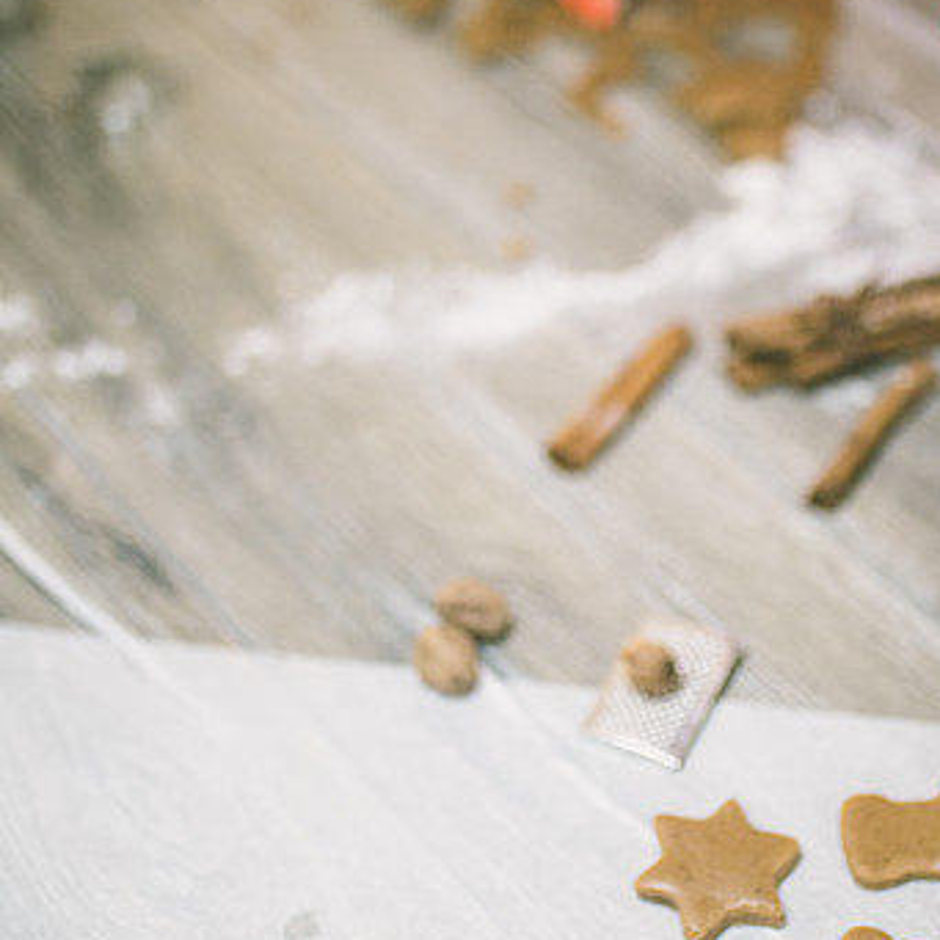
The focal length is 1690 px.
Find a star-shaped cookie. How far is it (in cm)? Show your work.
Pixel: (718, 872)
Opposite edges: (638, 880), (798, 861)
Size in the image = √((798 - 638)² + (880 - 861)²) = 161 px
True size ≈ 5.2 cm
Depth = focal length · true size / size in the image = 1690 · 5.2 / 161 = 54.6 cm
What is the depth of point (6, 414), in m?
0.682
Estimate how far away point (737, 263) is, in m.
0.731
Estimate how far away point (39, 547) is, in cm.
64.0
